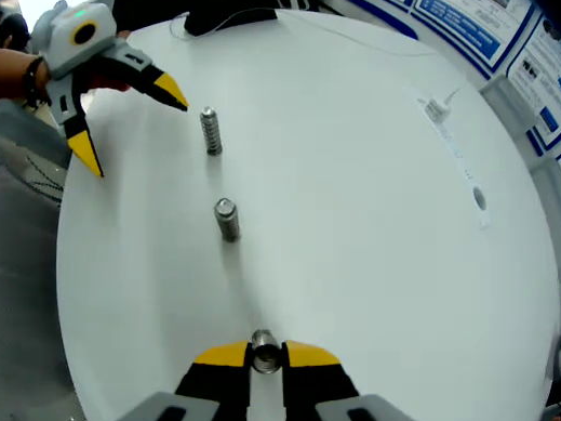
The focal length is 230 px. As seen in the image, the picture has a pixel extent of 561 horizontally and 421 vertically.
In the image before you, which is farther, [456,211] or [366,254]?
[456,211]

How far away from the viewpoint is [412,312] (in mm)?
186

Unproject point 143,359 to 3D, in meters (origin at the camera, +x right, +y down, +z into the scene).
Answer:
(-0.117, 0.125, 0.138)

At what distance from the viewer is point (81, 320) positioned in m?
0.14

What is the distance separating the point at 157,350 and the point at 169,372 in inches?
0.88

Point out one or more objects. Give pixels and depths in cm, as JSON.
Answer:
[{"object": "spring", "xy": [264, 352], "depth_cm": 10.3}]

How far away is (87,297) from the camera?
0.489ft

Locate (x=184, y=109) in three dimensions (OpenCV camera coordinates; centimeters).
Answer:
(-9.5, -10.5, 20.2)

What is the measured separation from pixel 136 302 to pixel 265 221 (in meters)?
0.14

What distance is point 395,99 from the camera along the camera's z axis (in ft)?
1.08

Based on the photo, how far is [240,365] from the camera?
72mm

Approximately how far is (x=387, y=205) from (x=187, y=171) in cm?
21.5

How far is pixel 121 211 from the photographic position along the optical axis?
0.19m

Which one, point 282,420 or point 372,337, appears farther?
point 372,337

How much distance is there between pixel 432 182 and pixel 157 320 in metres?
0.36

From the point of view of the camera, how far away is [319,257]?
0.649ft

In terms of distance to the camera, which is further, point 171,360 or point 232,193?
point 232,193

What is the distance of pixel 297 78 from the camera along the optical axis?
30.7 cm
